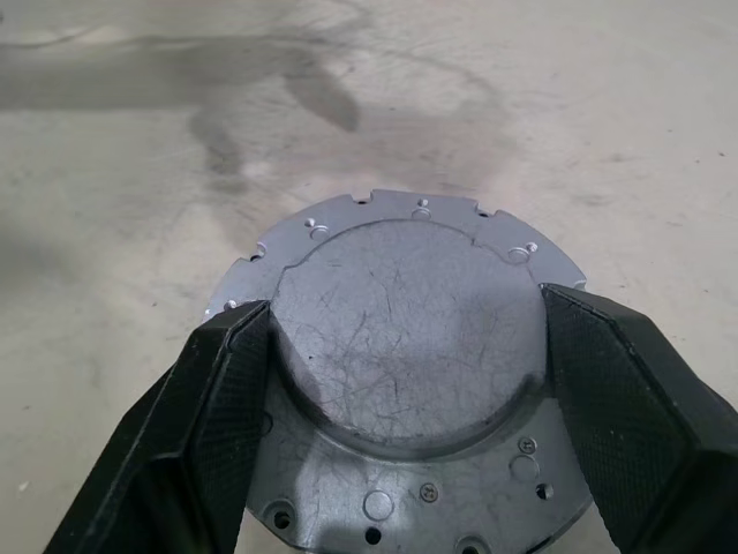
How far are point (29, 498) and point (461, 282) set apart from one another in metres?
0.11

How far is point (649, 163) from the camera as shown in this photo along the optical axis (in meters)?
0.18

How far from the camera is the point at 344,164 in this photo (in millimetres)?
185

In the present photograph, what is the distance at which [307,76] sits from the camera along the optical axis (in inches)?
8.96

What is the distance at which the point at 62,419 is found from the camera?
0.11 meters

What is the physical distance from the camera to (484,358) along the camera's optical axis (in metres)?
0.09

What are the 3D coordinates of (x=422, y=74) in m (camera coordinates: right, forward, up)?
(0.030, 0.229, 0.102)

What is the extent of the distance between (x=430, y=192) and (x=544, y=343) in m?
0.10

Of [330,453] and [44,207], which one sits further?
[44,207]

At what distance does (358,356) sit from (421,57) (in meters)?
0.20

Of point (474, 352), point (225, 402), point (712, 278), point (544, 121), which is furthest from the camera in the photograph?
point (544, 121)

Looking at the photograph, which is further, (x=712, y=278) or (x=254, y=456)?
(x=712, y=278)

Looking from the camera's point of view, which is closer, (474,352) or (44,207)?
(474,352)

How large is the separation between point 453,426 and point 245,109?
177mm

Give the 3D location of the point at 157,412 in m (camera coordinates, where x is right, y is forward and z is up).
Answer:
(-0.029, 0.063, -0.019)

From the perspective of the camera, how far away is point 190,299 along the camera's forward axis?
0.14 m

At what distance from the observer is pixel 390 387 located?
0.291 feet

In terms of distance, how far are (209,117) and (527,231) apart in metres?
0.15

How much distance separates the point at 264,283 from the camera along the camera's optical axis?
106 millimetres

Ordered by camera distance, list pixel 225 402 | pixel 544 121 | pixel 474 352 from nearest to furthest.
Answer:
pixel 225 402 → pixel 474 352 → pixel 544 121

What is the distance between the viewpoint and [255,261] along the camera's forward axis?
11.1 cm

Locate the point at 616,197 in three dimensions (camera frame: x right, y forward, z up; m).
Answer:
(0.096, 0.171, 0.030)

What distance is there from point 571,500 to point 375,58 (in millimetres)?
224
